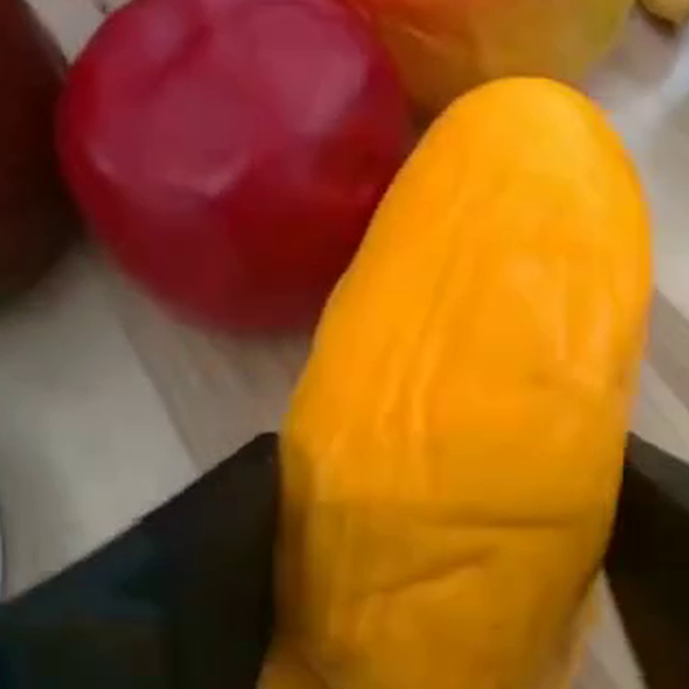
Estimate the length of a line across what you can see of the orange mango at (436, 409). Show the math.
Physical size ≈ 4.4 cm
Opposite edges: (296, 384), (627, 443)
Size in the image = √((627 − 296)² + (443 − 384)²) = 336 px
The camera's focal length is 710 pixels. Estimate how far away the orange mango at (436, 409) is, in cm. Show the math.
Depth = focal length × physical size ÷ size in the image = 710 × 4.4 ÷ 336 = 9.3 cm
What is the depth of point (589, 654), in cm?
12.7
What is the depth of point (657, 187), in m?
0.161
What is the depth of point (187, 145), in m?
0.108
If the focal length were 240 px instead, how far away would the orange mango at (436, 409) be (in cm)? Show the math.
Depth = focal length × physical size ÷ size in the image = 240 × 4.4 ÷ 336 = 3.1 cm
